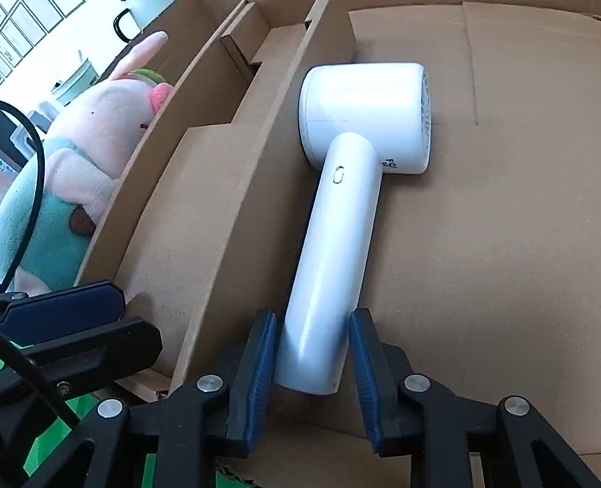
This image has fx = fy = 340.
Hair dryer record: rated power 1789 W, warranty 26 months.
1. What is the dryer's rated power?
1789 W
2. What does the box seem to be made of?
Brown cardboard
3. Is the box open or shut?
The box is open.
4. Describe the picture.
A gripper's two fingers are positioned around the handle of a white hair dryer lying in a cardboard box, with a plush toy off to the left.
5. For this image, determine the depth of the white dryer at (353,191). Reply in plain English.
The white dryer at (353,191) appears at a camera distance of 13.1 cm.
